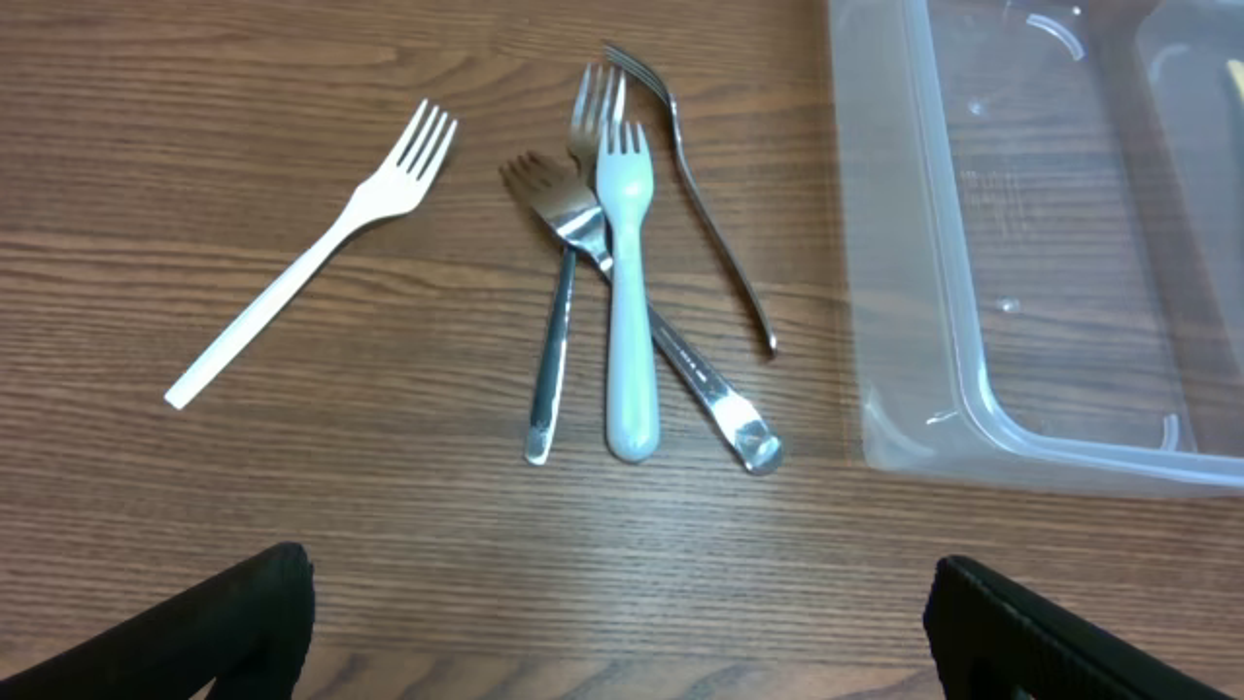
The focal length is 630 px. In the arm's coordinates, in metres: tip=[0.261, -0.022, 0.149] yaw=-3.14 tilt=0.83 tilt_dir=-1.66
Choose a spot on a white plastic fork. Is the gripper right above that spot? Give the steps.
White plastic fork: at (624, 162)
Where the gripper would land: (578, 586)
Error right in the picture ≈ 0.013 m
Error up in the picture ≈ 0.179 m
Picture right, in the arm's axes = (cos(yaw), sin(yaw)) = (cos(-3.14), sin(-3.14)) = (-1.000, -0.002)
Picture up, in the arm's axes = (-sin(yaw), cos(yaw)) = (0.002, -1.000)
Move = error right * picture right + error up * picture up = 0.013 * (-1.000, -0.002) + 0.179 * (0.002, -1.000) = (-0.013, -0.179) m
Goal = tip + move = (0.261, -0.022) + (-0.013, -0.179) = (0.248, -0.201) m
Distance to move = sqrt((-0.013)^2 + (-0.179)^2) = 0.179 m
Lined up (within 0.02 m)? 0.179 >= 0.02, so no
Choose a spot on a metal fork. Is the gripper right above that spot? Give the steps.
Metal fork: at (615, 55)
Where the gripper would land: (578, 586)
Error right in the picture ≈ 0.009 m
Error up in the picture ≈ 0.264 m
Picture right, in the arm's axes = (cos(yaw), sin(yaw)) = (cos(-3.14), sin(-3.14)) = (-1.000, -0.002)
Picture up, in the arm's axes = (-sin(yaw), cos(yaw)) = (0.002, -1.000)
Move = error right * picture right + error up * picture up = 0.009 * (-1.000, -0.002) + 0.264 * (0.002, -1.000) = (-0.008, -0.264) m
Goal = tip + move = (0.261, -0.022) + (-0.008, -0.264) = (0.253, -0.286) m
Distance to move = sqrt((-0.008)^2 + (-0.264)^2) = 0.264 m
Lined up (within 0.02 m)? 0.264 >= 0.02, so no
